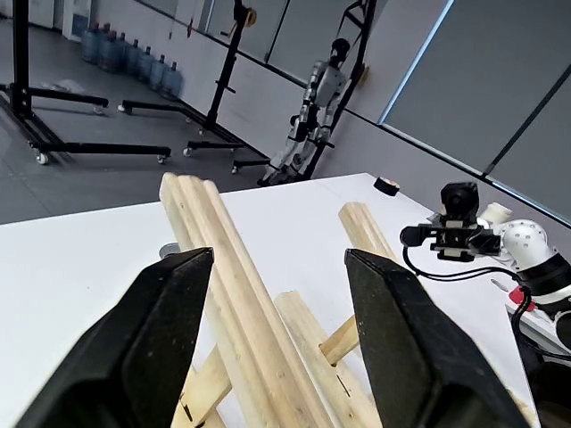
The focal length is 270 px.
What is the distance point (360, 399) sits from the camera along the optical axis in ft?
0.97

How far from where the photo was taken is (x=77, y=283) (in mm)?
298

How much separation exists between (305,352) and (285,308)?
66 millimetres

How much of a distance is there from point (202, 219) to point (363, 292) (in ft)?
0.40

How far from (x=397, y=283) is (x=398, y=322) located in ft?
0.04

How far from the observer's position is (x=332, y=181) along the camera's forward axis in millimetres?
1046

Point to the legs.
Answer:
(236,259)

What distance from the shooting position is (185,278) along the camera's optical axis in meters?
0.08

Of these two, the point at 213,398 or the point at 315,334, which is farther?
the point at 315,334

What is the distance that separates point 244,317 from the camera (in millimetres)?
153

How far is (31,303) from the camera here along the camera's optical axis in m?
0.26

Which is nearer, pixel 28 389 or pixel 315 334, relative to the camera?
pixel 28 389

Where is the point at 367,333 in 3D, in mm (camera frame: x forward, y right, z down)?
(83, 25, 31)

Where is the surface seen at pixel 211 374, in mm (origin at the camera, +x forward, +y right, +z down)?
(192, -53, 99)

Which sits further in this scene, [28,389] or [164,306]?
[28,389]

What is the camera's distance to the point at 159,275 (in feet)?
0.23

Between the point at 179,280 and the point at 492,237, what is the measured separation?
16.79 inches

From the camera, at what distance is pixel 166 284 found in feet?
0.22
